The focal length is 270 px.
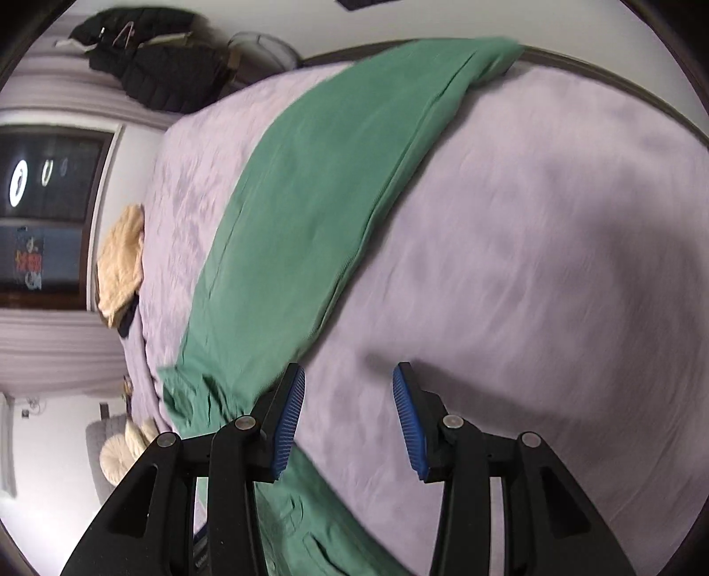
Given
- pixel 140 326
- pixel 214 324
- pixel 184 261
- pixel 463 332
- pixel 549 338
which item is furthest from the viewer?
pixel 140 326

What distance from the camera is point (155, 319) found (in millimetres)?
637

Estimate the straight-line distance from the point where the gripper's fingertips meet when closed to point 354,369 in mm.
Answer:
22

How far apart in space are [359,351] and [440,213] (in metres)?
0.083

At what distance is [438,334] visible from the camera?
0.383 ft

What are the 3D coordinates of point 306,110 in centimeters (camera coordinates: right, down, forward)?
(-3.1, -14.8, 17.2)

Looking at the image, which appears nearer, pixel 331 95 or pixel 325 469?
pixel 331 95

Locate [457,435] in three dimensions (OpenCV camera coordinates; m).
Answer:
(0.033, 0.040, 0.070)

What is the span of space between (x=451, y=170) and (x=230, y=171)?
0.813ft

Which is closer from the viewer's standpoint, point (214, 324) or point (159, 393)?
point (214, 324)

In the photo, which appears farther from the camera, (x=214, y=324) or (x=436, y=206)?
(x=214, y=324)

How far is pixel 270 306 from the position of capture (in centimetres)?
20.9

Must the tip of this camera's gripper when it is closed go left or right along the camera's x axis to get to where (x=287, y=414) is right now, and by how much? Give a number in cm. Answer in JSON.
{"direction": "left", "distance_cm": 2.2}

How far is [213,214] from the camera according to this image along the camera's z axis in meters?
0.292

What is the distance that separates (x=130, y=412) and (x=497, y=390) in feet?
6.844

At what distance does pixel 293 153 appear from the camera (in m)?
0.178

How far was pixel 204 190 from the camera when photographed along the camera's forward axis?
0.319m

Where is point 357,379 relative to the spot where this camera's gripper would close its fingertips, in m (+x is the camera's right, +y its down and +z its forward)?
(0.005, 0.007, 0.021)

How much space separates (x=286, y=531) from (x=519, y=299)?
32.4cm

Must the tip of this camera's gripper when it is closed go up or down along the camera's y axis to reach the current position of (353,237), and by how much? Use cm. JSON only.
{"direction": "up", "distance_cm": 7.0}

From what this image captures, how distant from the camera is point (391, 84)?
121 mm

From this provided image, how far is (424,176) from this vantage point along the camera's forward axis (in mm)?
119

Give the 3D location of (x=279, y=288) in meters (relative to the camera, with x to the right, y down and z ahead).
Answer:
(-0.050, -0.010, 0.196)

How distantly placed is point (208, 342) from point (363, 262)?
0.873ft

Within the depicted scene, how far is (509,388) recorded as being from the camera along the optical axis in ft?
0.303

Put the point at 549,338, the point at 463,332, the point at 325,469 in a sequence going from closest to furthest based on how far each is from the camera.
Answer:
1. the point at 549,338
2. the point at 463,332
3. the point at 325,469

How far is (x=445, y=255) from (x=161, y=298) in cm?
68.3
